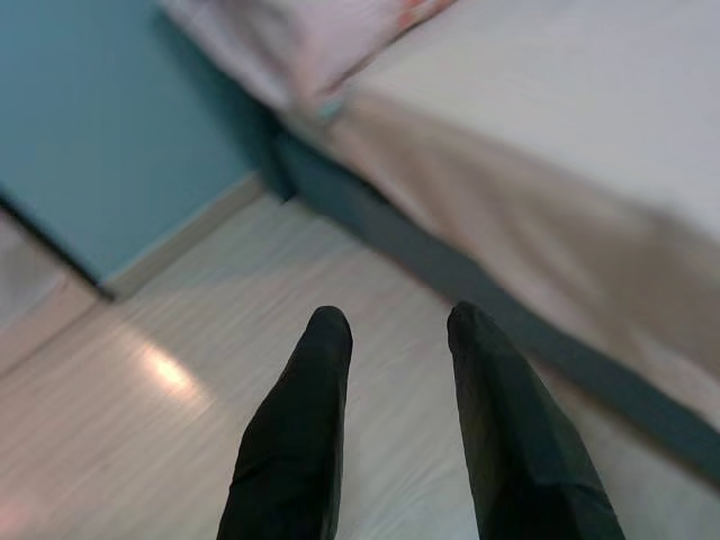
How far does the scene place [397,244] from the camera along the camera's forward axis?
833 mm

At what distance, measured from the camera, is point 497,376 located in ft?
0.243

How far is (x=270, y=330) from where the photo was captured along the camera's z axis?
90.6cm

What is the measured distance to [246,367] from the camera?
2.857 feet

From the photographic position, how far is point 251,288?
0.972 meters

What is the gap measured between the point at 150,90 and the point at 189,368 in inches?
20.52

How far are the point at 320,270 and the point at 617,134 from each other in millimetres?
627

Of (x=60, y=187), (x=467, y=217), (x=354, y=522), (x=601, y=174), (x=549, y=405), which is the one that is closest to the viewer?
(x=549, y=405)

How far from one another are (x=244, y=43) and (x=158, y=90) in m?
0.258

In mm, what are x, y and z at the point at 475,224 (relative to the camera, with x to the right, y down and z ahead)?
(144, -57, 599)

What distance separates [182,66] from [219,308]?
0.470m

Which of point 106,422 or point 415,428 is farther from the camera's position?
point 106,422

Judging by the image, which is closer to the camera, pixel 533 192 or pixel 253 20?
pixel 533 192

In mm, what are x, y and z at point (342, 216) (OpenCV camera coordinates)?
(-44, -104, 931)

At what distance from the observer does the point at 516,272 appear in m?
0.592

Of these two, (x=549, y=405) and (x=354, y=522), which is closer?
(x=549, y=405)

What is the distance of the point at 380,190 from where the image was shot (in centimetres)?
72.3

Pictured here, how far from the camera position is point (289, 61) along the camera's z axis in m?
0.617

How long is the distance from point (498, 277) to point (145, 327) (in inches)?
28.85

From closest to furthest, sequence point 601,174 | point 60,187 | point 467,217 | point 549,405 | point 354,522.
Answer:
1. point 549,405
2. point 601,174
3. point 467,217
4. point 354,522
5. point 60,187

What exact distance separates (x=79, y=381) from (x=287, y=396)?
40.64 inches

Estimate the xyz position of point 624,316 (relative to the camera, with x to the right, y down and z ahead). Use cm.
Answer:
(28.8, 5.4, 50.8)

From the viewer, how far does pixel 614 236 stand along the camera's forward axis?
1.503ft
